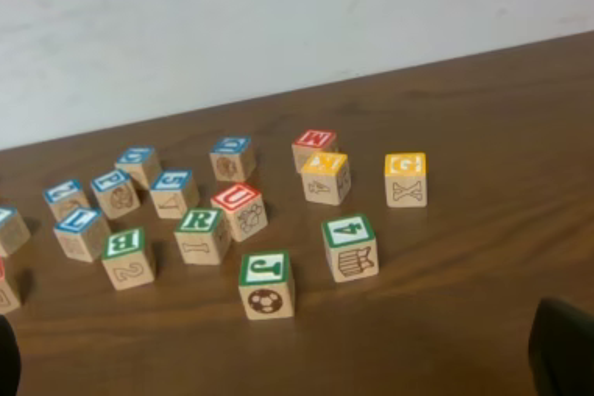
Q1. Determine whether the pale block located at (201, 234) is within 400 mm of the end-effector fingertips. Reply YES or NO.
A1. YES

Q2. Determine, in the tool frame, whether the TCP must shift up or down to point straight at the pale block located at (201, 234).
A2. down

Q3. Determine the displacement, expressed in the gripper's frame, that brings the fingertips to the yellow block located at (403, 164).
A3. 106 mm to the right; 84 mm down; 281 mm forward

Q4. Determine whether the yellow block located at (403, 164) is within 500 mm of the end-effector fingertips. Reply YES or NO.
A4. YES

